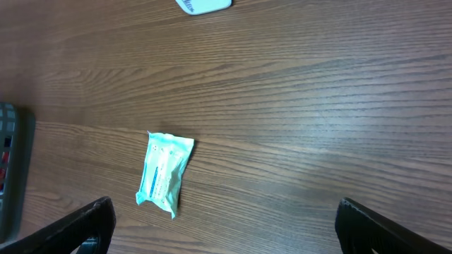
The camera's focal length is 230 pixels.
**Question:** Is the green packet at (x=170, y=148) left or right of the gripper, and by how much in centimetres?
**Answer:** 8.7 centimeters to the left, more or less.

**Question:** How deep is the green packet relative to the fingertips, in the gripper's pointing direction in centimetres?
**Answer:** Still 24.8 centimeters.

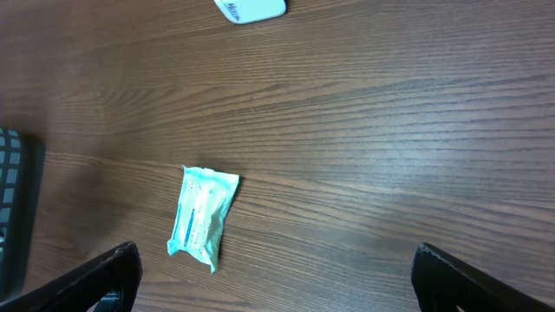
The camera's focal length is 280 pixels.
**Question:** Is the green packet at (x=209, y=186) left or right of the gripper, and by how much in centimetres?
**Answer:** 8.8 centimeters to the left, more or less.

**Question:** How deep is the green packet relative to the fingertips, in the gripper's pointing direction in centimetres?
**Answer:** Still 24.6 centimeters.

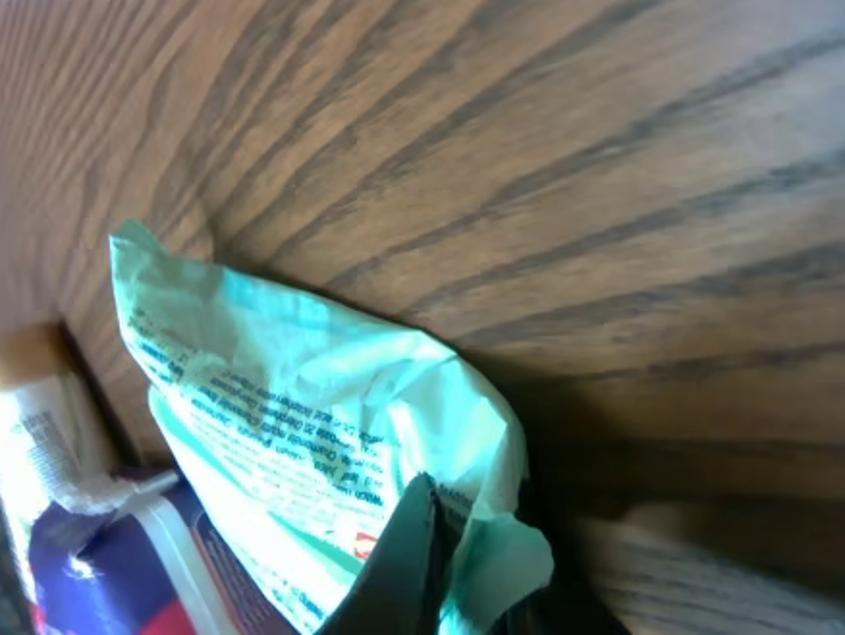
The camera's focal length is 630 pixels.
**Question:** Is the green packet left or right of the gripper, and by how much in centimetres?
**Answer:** 2.8 centimeters to the left, more or less.

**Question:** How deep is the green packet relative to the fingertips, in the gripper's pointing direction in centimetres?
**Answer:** Still 1.9 centimeters.

